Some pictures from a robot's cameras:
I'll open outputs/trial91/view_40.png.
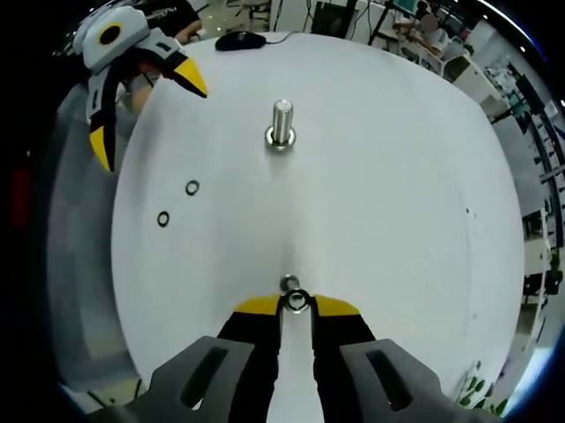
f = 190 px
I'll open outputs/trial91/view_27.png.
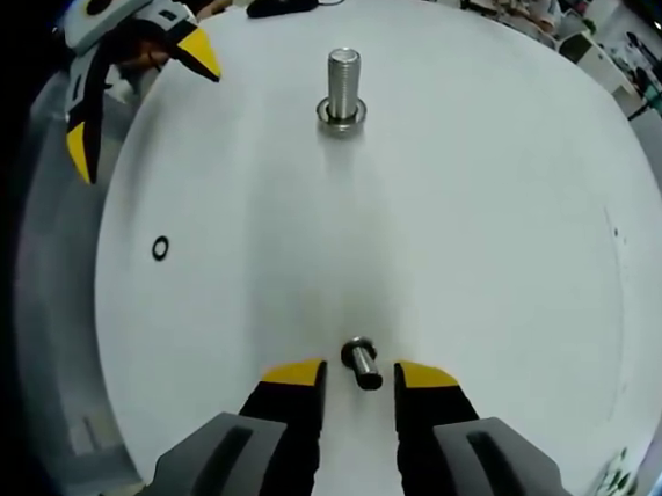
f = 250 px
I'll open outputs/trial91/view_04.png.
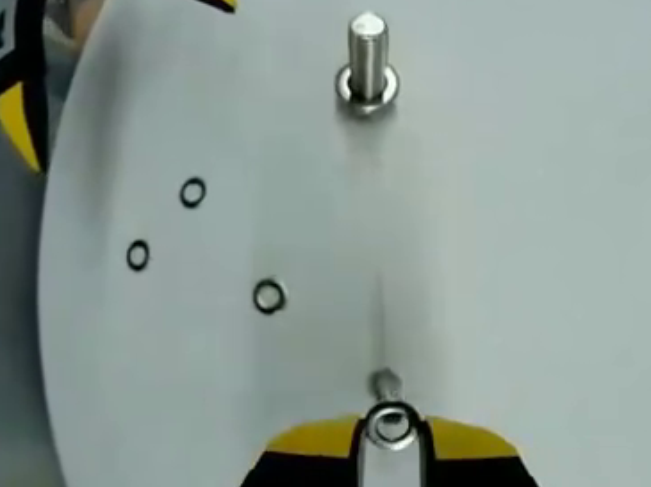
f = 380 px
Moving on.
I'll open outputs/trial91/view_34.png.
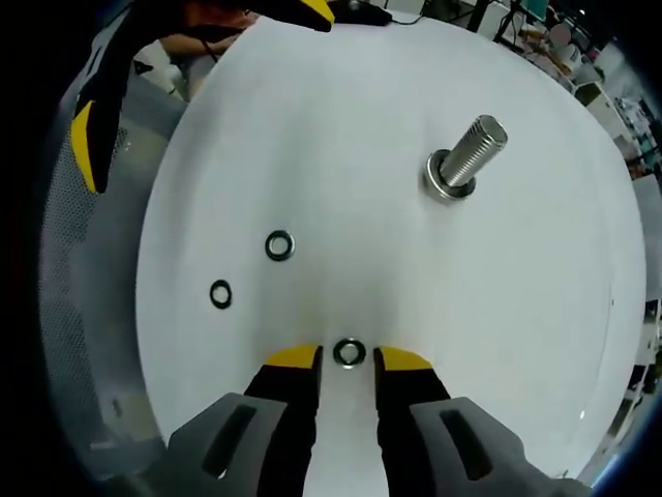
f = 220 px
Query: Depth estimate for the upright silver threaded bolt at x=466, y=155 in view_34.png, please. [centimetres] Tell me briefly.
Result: The upright silver threaded bolt at x=466, y=155 in view_34.png sits about 9.0 cm away.
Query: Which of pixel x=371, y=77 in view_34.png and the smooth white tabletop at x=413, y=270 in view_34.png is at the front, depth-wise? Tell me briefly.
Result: The smooth white tabletop at x=413, y=270 in view_34.png is closer to the camera.
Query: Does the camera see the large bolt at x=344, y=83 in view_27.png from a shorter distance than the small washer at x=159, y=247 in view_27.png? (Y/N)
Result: Y.
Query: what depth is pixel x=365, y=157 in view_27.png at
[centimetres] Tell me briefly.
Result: I'd say 16.5 cm.
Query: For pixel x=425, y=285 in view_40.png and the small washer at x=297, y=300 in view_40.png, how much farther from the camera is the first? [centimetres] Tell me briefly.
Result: Approximately 6.7 cm.
